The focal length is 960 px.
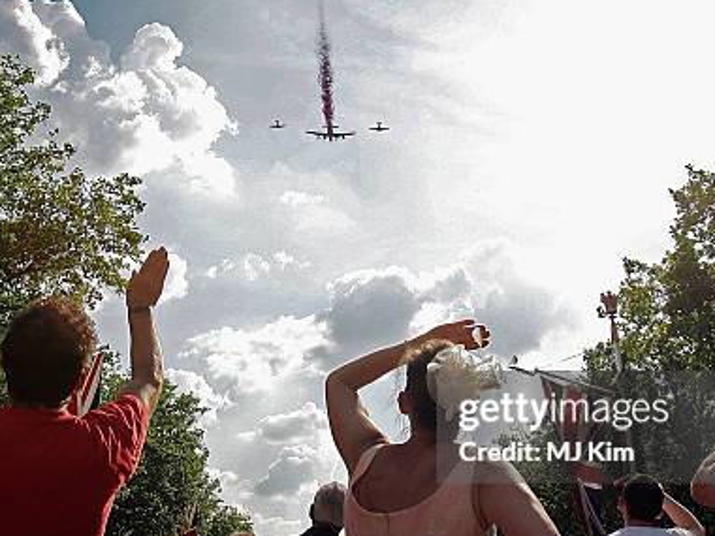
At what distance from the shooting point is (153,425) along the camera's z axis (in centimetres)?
6408

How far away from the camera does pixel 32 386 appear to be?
2.82m

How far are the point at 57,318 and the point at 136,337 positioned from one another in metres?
0.44

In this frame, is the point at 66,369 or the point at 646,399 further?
the point at 646,399

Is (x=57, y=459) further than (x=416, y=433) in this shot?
No

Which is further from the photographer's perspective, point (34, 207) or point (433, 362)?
point (34, 207)

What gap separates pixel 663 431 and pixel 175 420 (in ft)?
114

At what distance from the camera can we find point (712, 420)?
3733 cm

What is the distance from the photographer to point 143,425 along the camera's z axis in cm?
303

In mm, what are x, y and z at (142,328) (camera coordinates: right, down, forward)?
(-732, 205, 3247)

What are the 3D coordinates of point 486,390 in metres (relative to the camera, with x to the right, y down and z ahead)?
(0.43, 0.41, 3.21)

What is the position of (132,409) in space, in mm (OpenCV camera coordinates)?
(-710, 445, 3006)

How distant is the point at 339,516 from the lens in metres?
5.90

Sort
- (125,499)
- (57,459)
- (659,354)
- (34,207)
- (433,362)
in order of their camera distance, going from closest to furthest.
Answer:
(57,459) → (433,362) → (34,207) → (659,354) → (125,499)

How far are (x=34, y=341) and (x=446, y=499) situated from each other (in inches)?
53.4

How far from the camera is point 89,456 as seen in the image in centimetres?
276

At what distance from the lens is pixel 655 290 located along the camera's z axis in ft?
124

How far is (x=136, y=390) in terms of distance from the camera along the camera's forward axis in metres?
3.10

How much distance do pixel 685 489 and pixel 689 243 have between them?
11.4 m

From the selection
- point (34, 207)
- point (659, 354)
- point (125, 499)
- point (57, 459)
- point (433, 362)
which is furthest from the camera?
point (125, 499)

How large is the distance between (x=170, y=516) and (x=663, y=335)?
43002 mm

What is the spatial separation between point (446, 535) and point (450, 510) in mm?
77

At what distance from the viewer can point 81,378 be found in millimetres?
2941
